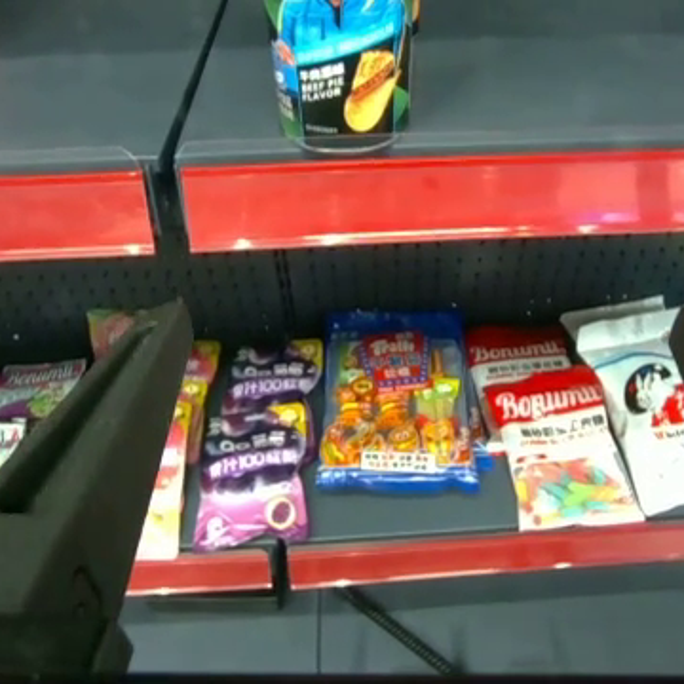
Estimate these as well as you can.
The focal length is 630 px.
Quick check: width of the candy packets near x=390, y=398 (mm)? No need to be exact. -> 152 mm
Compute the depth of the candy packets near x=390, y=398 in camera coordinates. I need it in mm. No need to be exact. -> 675 mm
